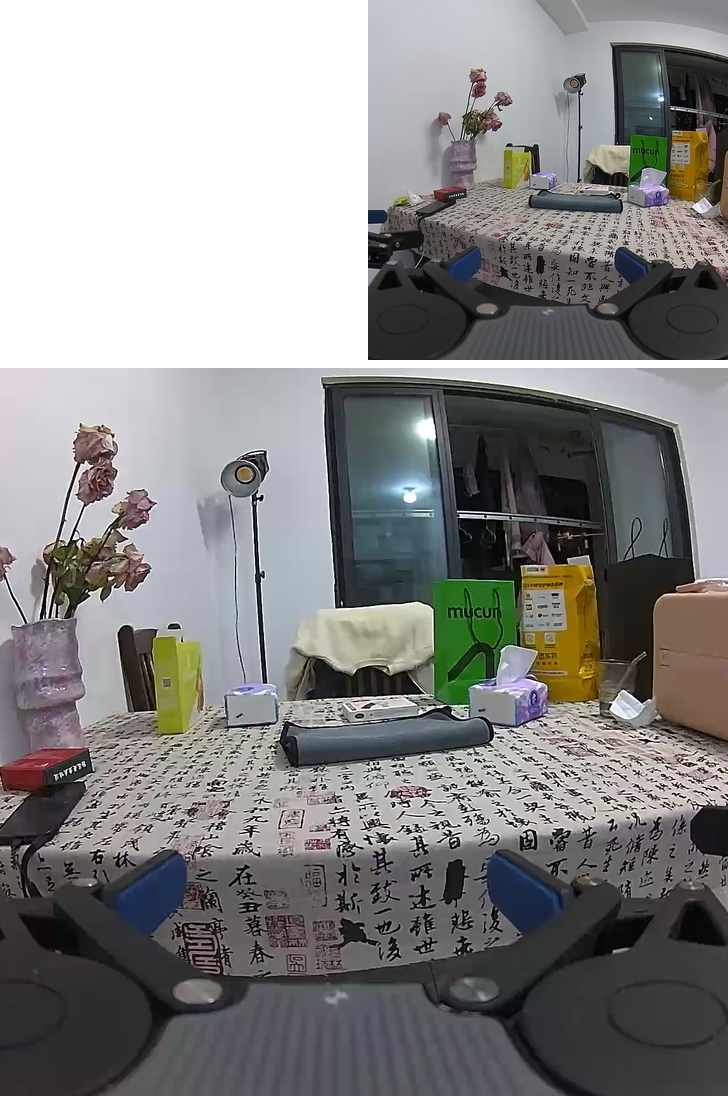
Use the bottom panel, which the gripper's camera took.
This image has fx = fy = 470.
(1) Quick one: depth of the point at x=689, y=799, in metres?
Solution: 0.422 m
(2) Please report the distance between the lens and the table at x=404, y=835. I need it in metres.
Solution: 0.408 m
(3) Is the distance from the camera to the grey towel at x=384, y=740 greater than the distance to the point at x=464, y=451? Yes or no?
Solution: no
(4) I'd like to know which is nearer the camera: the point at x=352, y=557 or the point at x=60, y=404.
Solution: the point at x=60, y=404
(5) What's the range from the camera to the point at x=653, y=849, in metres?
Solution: 0.404 m
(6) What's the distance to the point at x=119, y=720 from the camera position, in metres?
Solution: 1.046 m
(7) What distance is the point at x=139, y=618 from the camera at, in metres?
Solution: 1.322 m
